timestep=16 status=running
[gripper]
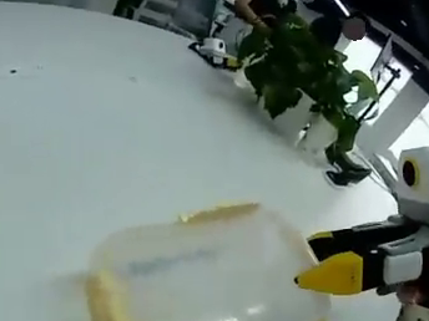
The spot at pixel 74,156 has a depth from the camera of 0.245 m.
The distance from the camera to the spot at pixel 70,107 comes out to 0.301 m.
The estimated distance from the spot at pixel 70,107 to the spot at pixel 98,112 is 0.038 m.
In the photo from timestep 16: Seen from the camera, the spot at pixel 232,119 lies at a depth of 0.550 m.
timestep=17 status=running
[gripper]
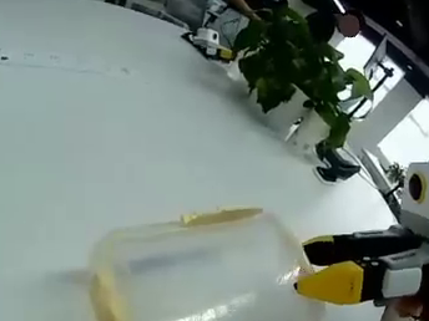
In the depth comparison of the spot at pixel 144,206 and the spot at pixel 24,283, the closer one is the spot at pixel 24,283.
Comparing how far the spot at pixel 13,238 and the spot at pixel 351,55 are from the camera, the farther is the spot at pixel 351,55.
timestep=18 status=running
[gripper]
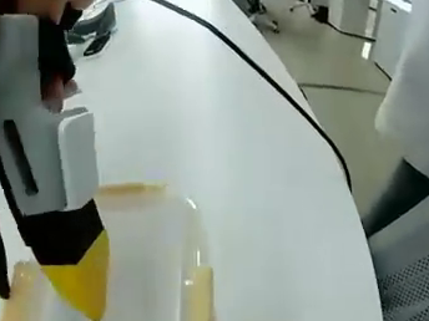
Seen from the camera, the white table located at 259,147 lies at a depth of 0.300 m.
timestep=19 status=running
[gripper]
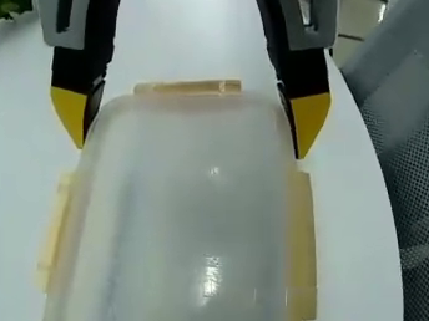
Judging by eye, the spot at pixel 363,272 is 0.155 m from the camera.
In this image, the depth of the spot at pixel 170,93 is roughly 0.176 m.
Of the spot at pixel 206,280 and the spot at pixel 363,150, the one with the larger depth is the spot at pixel 363,150.
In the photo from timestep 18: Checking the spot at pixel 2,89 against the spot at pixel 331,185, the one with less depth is the spot at pixel 2,89.
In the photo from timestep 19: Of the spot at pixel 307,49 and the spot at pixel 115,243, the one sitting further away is the spot at pixel 115,243.
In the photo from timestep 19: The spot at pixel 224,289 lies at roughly 0.116 m from the camera.
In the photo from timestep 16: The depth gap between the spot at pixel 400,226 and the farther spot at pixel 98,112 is 0.116 m.
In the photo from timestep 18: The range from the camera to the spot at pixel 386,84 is 2.033 m.
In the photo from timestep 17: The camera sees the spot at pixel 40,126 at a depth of 0.232 m.
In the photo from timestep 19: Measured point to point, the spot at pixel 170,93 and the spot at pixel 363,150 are 0.169 m apart.
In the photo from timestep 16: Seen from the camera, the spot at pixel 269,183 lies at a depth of 0.427 m.
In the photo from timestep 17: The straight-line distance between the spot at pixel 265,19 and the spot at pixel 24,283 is 0.674 m.
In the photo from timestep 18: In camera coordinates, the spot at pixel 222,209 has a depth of 0.244 m.
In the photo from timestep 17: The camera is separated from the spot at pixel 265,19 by 0.579 m.
